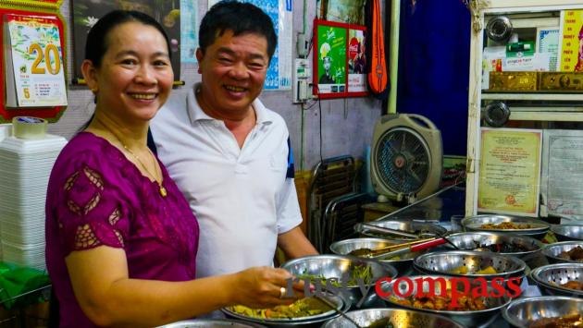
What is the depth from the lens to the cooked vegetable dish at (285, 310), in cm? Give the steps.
Edges: (227, 308), (331, 309)
Physical size across the view ~ 29.3 cm
Size in the image = sqrt((331 - 227)**2 + (309 - 308)**2) = 104 px
Focal length ~ 580 px
Depth = focal length * physical size / size in the image = 580 * 29.3 / 104 = 163.4 cm
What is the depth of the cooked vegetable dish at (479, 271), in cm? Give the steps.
Edges: (451, 270), (496, 270)
Physical size across the view ~ 16.6 cm
Size in the image = 496 - 451 = 45 px
Depth = focal length * physical size / size in the image = 580 * 16.6 / 45 = 214.0 cm
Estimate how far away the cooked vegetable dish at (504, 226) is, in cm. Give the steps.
Edges: (480, 227), (536, 226)
Physical size across the view ~ 27.2 cm
Size in the image = sqrt((536 - 480)**2 + (227 - 226)**2) = 56 px
Depth = focal length * physical size / size in the image = 580 * 27.2 / 56 = 281.7 cm
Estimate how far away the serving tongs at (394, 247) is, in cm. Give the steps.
Edges: (348, 253), (434, 239)
Physical size across the view ~ 34.3 cm
Size in the image = sqrt((434 - 348)**2 + (253 - 239)**2) = 87 px
Depth = focal length * physical size / size in the image = 580 * 34.3 / 87 = 228.7 cm
